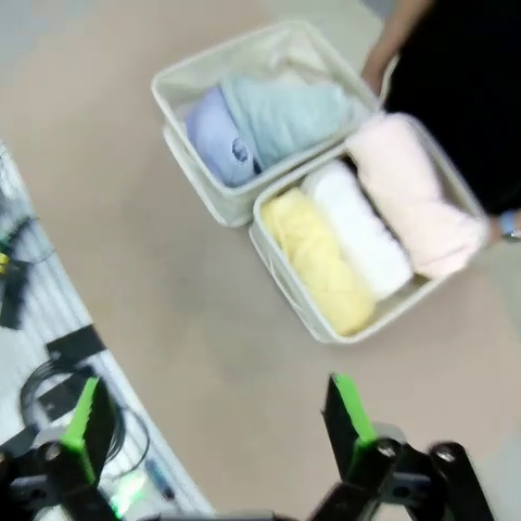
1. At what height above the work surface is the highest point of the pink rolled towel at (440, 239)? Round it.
17 cm
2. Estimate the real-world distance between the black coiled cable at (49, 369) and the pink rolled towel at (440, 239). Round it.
73 cm
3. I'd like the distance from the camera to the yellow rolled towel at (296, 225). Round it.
53 cm
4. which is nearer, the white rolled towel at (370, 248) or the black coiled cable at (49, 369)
the white rolled towel
